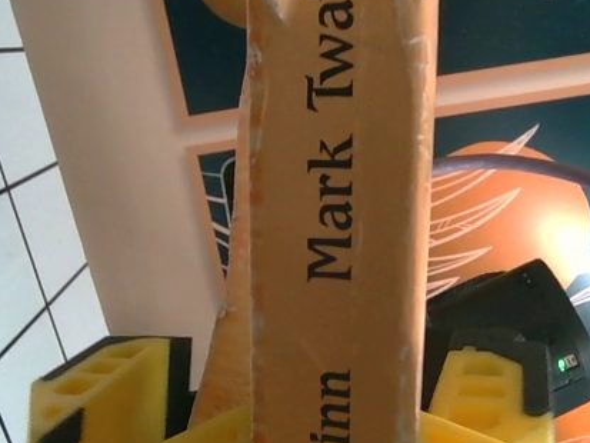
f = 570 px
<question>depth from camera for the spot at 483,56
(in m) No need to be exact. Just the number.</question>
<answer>0.57</answer>
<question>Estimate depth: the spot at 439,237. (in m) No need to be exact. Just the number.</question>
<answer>0.63</answer>
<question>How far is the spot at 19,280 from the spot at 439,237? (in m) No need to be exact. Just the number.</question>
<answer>0.42</answer>
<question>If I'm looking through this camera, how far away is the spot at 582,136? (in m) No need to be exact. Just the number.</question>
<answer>0.60</answer>
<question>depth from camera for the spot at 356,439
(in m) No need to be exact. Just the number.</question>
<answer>0.06</answer>
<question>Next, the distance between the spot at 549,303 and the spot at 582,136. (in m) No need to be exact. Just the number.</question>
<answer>0.43</answer>
